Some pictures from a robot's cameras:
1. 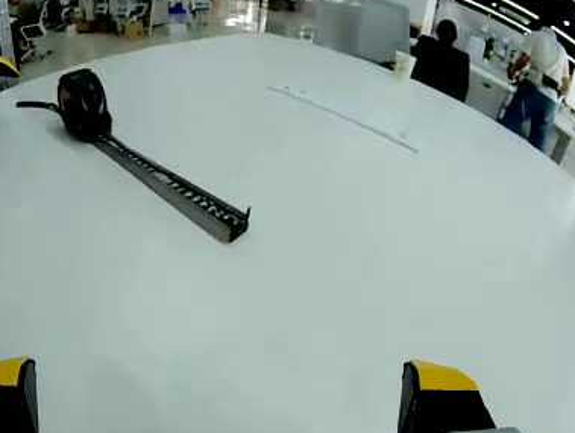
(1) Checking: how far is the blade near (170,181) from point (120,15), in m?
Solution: approximately 4.749 meters
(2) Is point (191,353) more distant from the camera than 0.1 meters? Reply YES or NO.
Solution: YES
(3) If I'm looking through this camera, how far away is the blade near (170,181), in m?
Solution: approximately 0.289 meters
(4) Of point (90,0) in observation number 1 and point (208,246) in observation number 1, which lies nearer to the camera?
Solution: point (208,246) in observation number 1
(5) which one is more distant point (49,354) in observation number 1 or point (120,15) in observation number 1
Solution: point (120,15) in observation number 1
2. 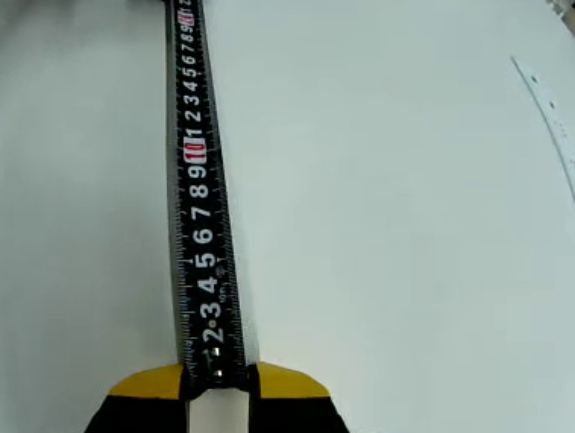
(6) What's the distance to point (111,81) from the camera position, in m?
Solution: approximately 0.152 meters
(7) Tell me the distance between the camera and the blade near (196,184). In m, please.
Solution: approximately 0.127 meters
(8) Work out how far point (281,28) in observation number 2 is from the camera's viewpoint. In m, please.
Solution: approximately 0.187 meters
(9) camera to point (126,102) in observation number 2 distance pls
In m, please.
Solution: approximately 0.150 meters
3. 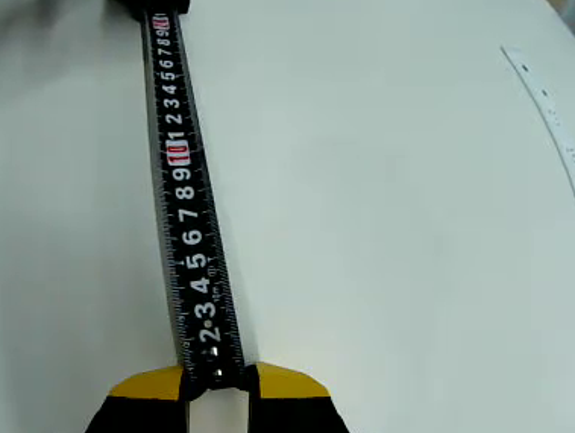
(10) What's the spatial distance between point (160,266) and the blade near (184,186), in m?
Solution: approximately 0.040 meters
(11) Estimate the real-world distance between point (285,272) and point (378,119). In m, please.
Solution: approximately 0.106 meters
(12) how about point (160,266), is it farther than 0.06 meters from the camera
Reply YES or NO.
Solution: YES
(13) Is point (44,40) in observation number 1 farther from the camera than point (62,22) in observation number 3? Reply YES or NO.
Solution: YES
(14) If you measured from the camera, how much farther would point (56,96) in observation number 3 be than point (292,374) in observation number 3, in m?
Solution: approximately 0.047 meters
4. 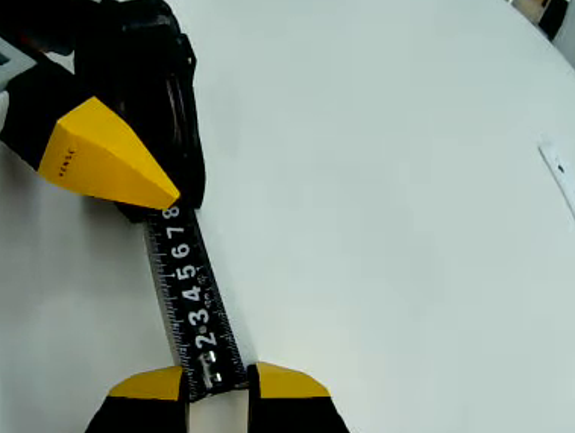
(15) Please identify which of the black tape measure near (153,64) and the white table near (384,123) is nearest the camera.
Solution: the black tape measure
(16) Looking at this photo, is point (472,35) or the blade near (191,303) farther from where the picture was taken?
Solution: point (472,35)
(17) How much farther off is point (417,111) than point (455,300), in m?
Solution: approximately 0.058 meters
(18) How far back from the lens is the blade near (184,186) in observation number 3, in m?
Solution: approximately 0.124 meters
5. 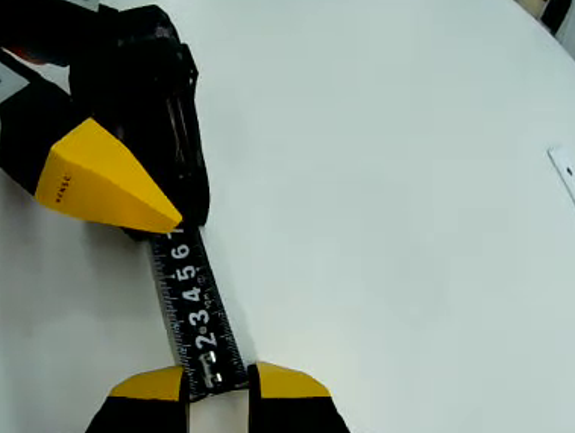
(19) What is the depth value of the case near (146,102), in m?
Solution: approximately 0.100 meters
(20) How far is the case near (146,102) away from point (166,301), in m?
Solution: approximately 0.076 meters
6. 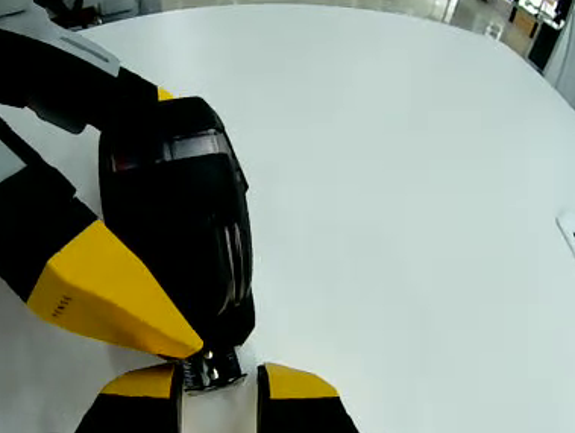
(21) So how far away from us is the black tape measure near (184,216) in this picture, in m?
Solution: approximately 0.086 meters
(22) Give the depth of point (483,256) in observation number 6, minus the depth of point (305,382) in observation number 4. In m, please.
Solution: 0.105 meters
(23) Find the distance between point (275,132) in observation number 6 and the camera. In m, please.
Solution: approximately 0.223 meters
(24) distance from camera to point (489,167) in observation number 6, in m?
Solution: approximately 0.256 meters
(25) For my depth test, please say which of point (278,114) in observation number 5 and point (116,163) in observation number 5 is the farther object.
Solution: point (278,114) in observation number 5
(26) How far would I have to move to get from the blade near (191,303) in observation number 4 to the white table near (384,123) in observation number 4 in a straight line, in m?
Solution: approximately 0.167 meters
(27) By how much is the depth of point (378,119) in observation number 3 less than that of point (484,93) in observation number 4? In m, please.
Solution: 0.076 meters
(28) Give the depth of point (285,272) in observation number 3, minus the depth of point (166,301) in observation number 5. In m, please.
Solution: 0.030 meters
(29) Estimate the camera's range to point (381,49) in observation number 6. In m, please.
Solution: approximately 0.348 meters
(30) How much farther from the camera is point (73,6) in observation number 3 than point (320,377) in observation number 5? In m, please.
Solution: 0.032 meters
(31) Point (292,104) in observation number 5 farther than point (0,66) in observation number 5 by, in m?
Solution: approximately 0.126 meters
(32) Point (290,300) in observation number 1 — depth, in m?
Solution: approximately 0.234 meters
